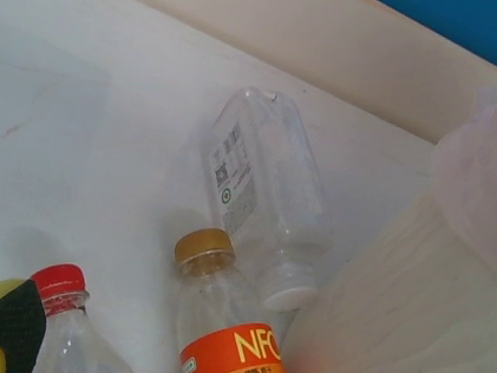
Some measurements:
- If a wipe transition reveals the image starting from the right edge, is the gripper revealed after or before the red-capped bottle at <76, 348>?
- Before.
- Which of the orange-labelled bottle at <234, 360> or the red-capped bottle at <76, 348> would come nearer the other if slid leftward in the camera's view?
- The orange-labelled bottle.
